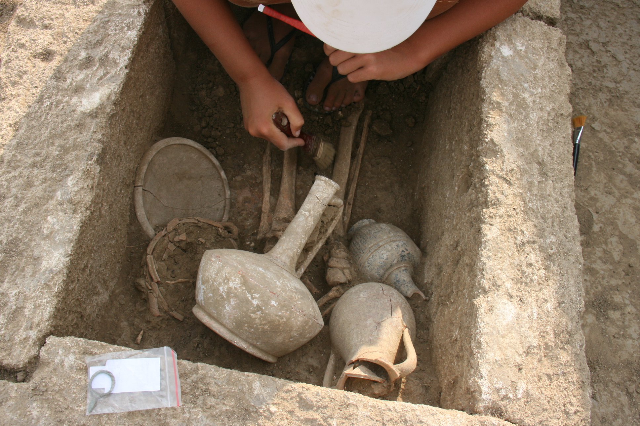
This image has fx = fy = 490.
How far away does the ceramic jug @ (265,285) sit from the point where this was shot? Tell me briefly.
Approximately 70.4 centimeters.
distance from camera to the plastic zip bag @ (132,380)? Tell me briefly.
Maybe 61.5 centimeters.
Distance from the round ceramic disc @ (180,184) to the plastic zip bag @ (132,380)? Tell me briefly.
Estimated: 41.3 centimeters.
